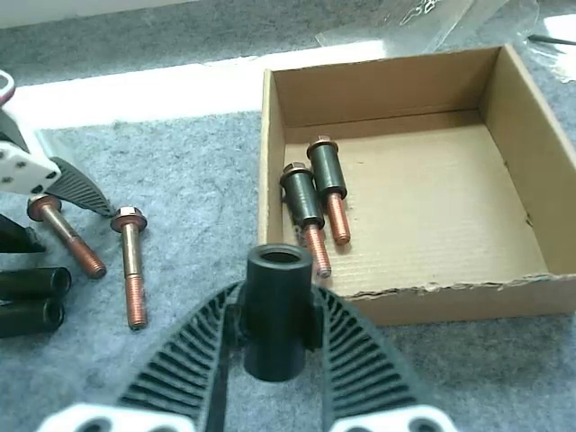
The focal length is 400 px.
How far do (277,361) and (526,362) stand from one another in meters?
0.139

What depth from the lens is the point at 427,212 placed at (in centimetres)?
24.4

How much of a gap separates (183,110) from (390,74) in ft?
0.531

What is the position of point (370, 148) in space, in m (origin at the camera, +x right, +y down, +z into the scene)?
(0.049, -0.046, 0.277)

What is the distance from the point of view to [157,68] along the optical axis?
0.357 metres

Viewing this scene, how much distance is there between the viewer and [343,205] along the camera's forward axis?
253 mm

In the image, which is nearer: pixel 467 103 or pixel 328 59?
pixel 467 103

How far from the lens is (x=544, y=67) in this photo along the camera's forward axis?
1.017 feet

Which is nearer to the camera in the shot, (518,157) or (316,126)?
(518,157)

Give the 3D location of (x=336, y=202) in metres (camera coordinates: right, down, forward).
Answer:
(0.022, -0.009, 0.241)

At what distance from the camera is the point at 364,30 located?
1.184 ft

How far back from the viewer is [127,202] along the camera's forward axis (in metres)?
0.272

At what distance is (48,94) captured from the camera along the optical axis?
0.351 m

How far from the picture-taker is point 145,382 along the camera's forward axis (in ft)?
0.280

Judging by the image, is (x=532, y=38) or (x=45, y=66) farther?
(x=45, y=66)

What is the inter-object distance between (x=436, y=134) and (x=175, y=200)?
0.182 m

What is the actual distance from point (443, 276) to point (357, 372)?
0.481ft

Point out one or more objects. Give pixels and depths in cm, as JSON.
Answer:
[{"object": "upright black sleeve", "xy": [277, 315], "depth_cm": 11.6}]
